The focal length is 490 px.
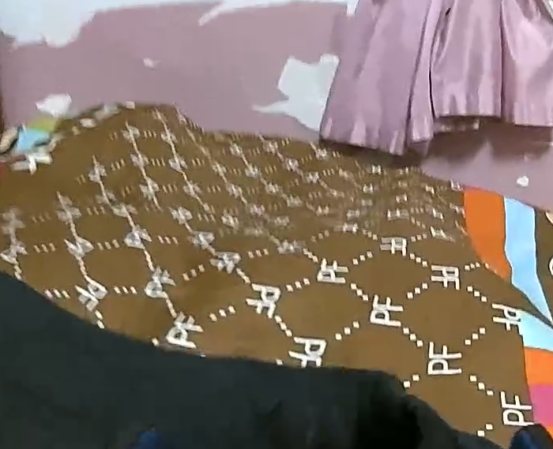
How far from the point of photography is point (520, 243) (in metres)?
0.686

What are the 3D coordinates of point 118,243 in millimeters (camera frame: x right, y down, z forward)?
(-164, 16, 487)

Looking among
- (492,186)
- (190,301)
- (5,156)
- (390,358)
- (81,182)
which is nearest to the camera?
(390,358)

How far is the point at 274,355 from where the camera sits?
1.191 feet

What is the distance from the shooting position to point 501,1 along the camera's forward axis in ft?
2.683

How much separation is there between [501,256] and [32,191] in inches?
27.53

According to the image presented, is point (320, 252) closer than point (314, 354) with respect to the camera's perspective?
No

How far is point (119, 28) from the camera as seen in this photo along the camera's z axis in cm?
109.4

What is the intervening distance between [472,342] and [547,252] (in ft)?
1.454

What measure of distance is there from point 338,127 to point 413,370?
28.63 inches

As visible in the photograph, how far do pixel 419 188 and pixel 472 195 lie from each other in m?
0.099

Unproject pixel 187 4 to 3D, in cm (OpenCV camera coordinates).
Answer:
(-21.5, -51.5, 103.7)

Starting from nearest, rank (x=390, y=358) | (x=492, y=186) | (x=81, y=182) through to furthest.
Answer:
(x=390, y=358) < (x=81, y=182) < (x=492, y=186)

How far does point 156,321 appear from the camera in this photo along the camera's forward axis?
40.1 centimetres

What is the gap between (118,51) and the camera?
111.6 cm

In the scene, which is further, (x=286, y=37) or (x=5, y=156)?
(x=286, y=37)

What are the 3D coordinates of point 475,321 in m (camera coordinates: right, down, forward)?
(0.160, 0.076, 0.362)

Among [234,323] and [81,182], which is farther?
[81,182]

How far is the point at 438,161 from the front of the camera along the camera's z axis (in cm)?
99.6

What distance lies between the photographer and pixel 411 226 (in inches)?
20.17

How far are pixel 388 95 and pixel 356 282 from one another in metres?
0.602

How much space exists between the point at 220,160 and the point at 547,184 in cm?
69.5

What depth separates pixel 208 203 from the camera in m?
0.709
